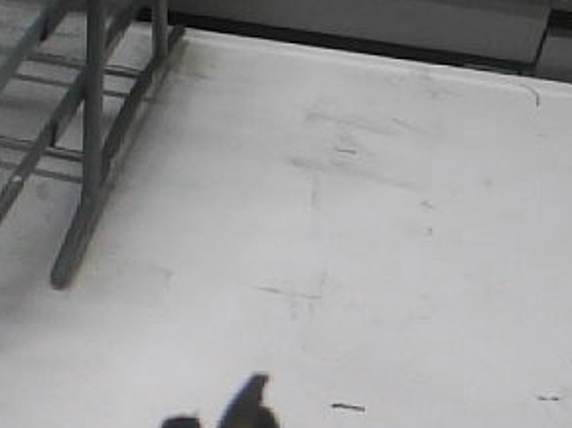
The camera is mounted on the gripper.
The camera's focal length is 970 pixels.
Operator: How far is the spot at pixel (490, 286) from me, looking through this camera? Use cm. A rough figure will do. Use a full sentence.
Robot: The distance from the camera to the spot at pixel (490, 286) is 53cm.
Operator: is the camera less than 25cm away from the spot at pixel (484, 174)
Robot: No.
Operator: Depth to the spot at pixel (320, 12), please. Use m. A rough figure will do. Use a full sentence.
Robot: The depth of the spot at pixel (320, 12) is 0.71m.
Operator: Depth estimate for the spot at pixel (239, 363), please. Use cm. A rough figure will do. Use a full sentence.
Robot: The spot at pixel (239, 363) has a depth from the camera of 46cm.
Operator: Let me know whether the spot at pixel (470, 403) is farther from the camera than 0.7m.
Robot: No.
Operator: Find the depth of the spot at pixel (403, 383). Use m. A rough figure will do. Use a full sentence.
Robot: The camera sees the spot at pixel (403, 383) at a depth of 0.46m.
